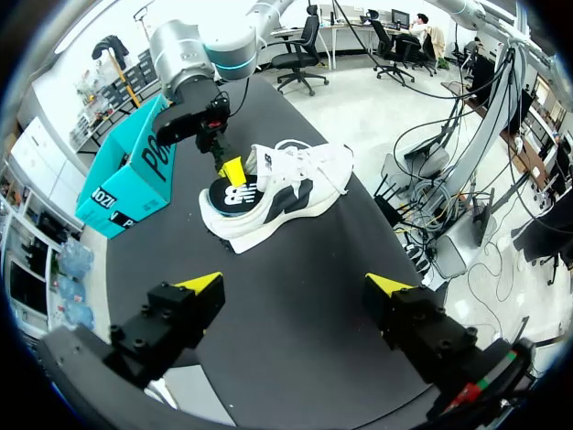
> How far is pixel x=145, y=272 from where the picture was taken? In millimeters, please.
It's about 337mm away.
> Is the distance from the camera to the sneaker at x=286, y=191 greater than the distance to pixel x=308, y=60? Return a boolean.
False
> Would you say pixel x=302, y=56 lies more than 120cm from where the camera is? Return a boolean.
True
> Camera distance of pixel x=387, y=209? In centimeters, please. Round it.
That's 98cm.
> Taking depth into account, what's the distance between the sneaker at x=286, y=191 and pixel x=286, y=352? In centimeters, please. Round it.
approx 25cm
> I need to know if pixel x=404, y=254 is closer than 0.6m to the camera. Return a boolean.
True
